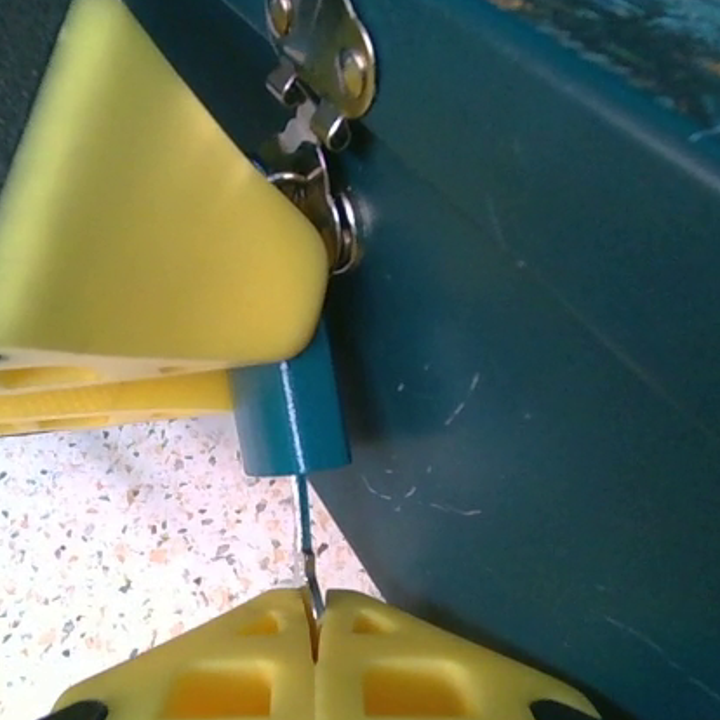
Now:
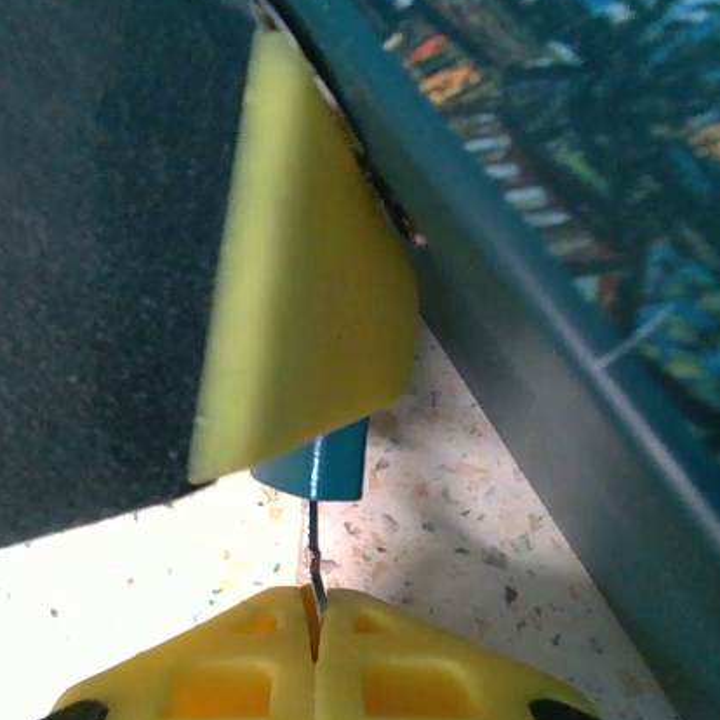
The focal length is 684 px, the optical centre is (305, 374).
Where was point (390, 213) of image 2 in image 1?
moved
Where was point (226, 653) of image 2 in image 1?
moved
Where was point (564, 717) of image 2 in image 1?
on the gripper
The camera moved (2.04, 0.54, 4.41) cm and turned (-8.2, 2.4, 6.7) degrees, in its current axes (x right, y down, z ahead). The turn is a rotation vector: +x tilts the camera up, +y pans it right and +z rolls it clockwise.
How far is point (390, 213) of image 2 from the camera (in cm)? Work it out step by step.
Same point in image 1: it moved, so can't triangulate
Depth by eye: about 6.8 cm
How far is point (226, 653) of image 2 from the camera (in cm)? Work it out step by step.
Same point in image 1: it moved, so can't triangulate
Depth by eye: about 7.3 cm
